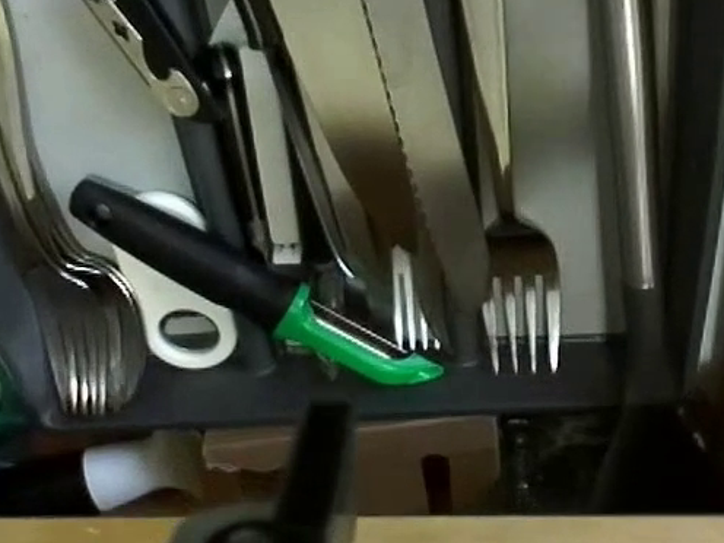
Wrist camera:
Determine the additional camera distance of the point at 368,429 over the point at 694,32.
Answer:
Close to 11cm.
Would you say the point at 400,397 lies more than 100cm from where the camera is?
Answer:
No.
Which one is closer up, the point at 457,539 or the point at 396,349?
Answer:
The point at 457,539 is in front.
How far does the camera sit from the point at 564,172?
Answer:
Around 49cm.
Say the depth of the point at 637,137.
Answer:
43cm.
